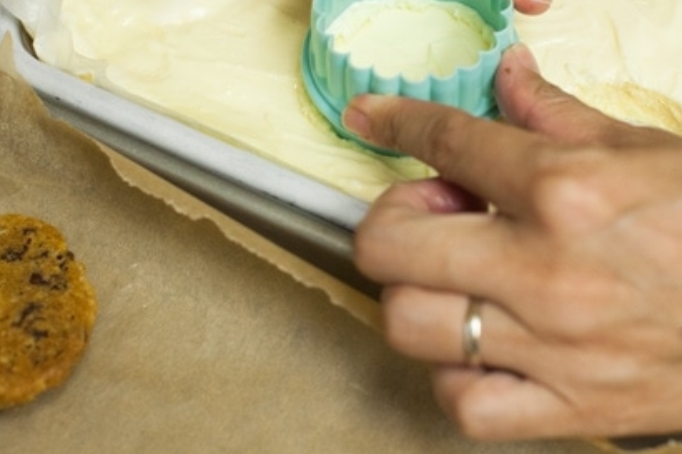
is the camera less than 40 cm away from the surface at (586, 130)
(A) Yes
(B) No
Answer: B
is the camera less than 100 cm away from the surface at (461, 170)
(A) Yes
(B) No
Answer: A
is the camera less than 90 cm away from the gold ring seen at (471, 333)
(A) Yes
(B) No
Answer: A
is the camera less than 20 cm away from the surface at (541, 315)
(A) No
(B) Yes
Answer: A
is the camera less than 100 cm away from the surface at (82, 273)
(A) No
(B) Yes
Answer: B
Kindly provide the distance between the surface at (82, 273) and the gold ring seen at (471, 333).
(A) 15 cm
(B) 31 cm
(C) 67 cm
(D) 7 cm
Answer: A
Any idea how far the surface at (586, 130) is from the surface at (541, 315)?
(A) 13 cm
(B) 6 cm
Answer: B
